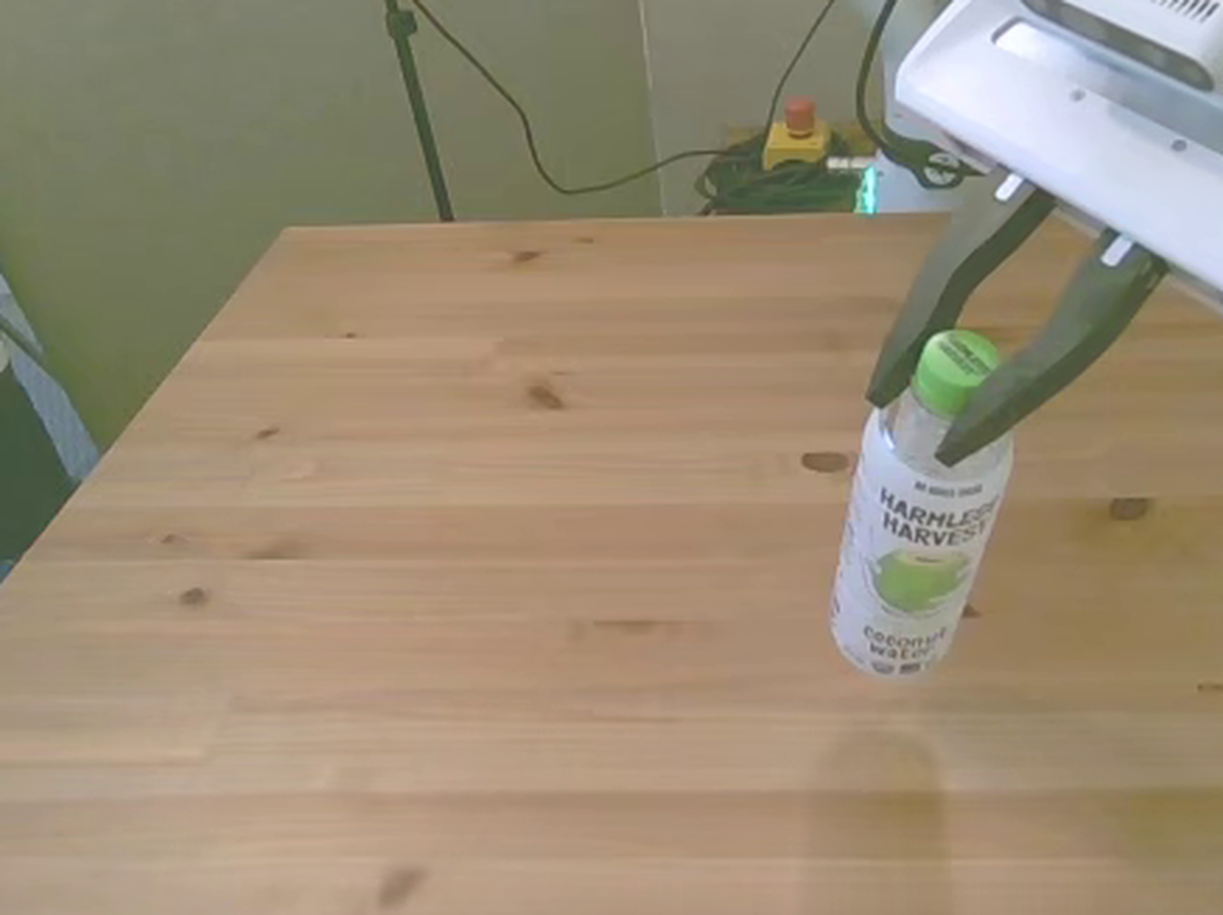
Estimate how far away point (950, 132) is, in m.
0.449
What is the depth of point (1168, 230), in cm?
37.0
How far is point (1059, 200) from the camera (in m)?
0.427
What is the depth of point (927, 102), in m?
0.440
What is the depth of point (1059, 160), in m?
0.400
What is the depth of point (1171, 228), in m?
0.369
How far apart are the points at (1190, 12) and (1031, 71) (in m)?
0.062
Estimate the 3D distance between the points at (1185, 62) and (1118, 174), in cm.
4.6
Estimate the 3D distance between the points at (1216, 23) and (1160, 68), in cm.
2.5
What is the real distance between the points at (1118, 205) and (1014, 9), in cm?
10.3
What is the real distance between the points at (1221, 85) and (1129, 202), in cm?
5.2
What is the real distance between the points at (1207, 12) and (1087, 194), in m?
0.074
